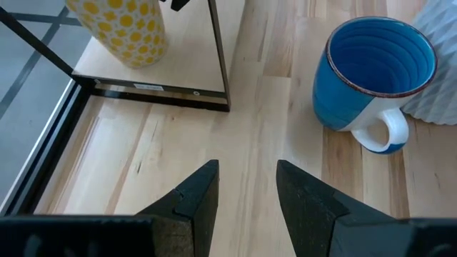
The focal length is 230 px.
Before I pick it up, is the blue mug wider than 1 inch? Answer yes or no.
Yes.
What's the camera's distance to the blue mug? Round it. Spell it out.
Ten inches.
